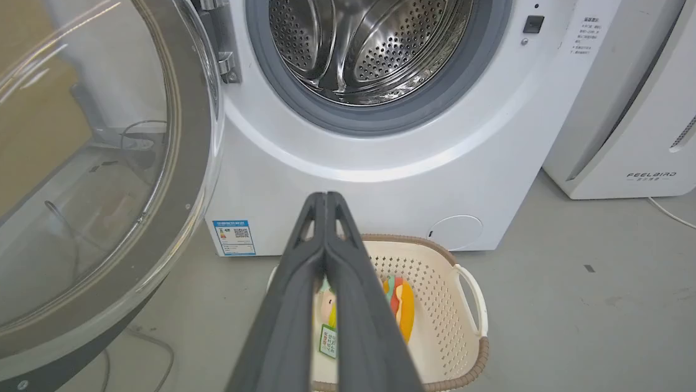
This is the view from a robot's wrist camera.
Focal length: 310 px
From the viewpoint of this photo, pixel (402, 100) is 482 mm away.
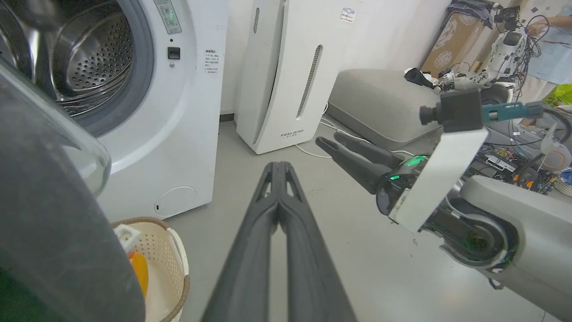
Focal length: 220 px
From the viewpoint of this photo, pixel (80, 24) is 547 mm away.
